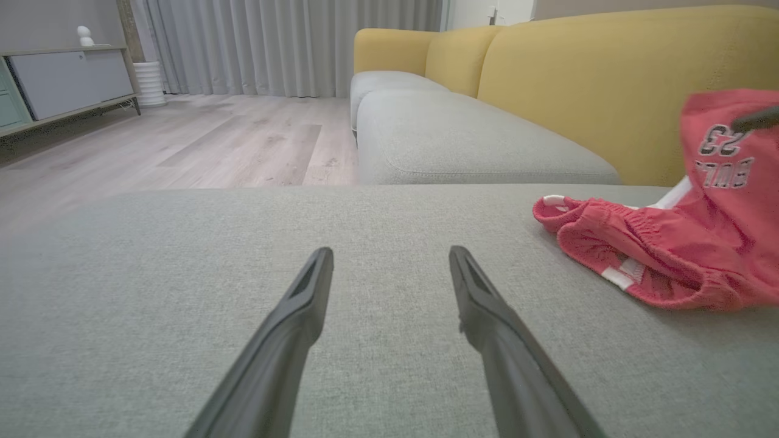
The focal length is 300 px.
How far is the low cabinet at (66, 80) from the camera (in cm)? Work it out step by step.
Physical span ≈ 37.5 cm
Endpoints: (65, 49), (69, 115)
Span in the image = sqrt((69 - 65)^2 + (115 - 49)^2) = 66 px
Distance from the camera = focal length * physical span / span in the image = 300 * 37.5 / 66 = 170.5 cm
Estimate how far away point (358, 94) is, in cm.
168.9
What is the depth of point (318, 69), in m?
3.183
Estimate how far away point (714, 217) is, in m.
0.212
